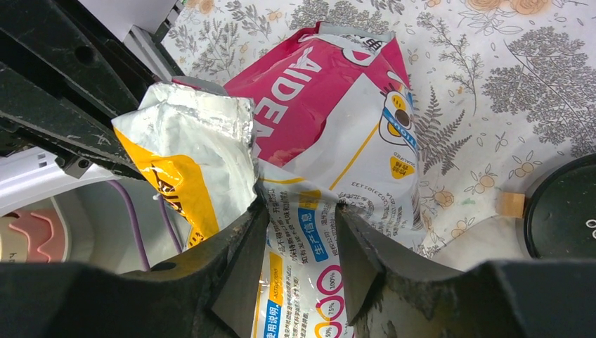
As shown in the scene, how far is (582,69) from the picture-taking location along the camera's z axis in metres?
0.28

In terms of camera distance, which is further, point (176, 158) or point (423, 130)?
point (423, 130)

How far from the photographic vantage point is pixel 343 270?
122mm

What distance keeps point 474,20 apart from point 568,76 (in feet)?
0.34

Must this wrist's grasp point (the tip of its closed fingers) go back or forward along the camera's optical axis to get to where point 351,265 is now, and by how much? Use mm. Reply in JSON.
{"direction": "back", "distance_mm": 44}

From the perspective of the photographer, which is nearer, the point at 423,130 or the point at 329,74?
the point at 329,74

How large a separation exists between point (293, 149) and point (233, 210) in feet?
0.15

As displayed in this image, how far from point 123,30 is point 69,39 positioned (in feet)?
1.83

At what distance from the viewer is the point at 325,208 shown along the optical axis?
0.15 meters

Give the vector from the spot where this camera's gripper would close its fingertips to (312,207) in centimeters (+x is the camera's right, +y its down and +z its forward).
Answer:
(0.7, -0.1, 0.3)

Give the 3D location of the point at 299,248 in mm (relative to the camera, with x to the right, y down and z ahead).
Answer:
(-1, 40, 162)

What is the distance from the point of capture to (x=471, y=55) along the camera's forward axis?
0.32 meters

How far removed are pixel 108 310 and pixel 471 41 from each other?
383mm

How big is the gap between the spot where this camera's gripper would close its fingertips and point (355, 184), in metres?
0.04

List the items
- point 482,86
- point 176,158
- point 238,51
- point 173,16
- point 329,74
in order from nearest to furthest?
point 176,158 → point 329,74 → point 482,86 → point 238,51 → point 173,16

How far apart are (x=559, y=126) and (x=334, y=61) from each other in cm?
23.6

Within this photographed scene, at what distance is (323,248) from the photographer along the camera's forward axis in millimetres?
162

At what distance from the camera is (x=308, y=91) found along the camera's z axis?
0.616 feet

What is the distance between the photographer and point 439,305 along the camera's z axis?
0.04 m

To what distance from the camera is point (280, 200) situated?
0.489 ft

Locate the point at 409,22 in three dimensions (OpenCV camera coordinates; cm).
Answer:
(12.6, -17.4, 35.0)

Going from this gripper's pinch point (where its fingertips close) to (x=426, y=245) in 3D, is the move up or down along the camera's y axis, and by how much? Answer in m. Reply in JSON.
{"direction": "down", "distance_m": 0.061}

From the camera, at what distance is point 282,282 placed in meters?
0.17

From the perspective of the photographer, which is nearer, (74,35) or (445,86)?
(74,35)

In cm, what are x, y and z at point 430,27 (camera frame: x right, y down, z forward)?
(14.6, -16.2, 33.9)

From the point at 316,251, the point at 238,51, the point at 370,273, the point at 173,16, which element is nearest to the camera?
the point at 370,273

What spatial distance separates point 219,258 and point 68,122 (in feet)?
0.35
